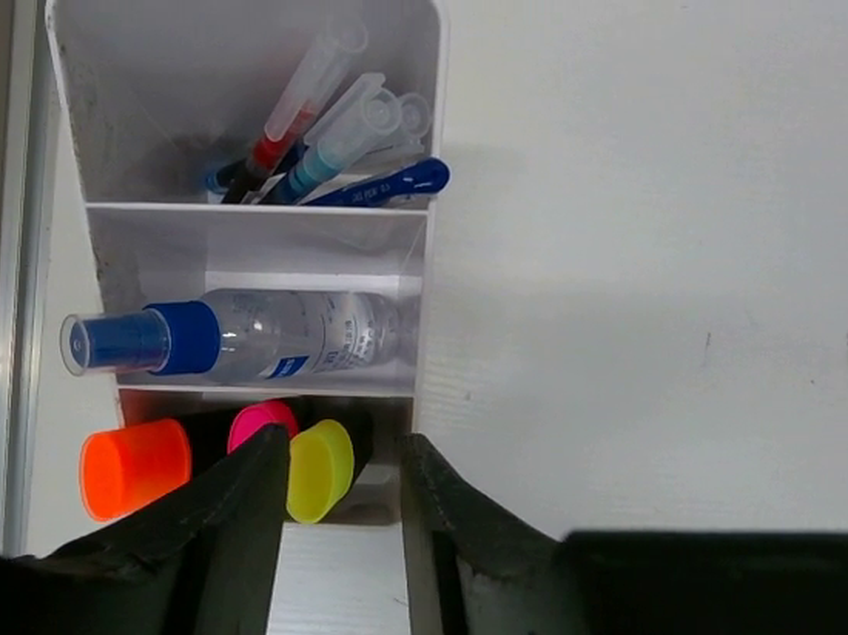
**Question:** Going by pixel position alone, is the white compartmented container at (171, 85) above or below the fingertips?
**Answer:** above

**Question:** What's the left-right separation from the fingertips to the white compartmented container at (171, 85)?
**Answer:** 2.1 inches to the left

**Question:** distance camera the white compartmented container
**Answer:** 7.1 inches

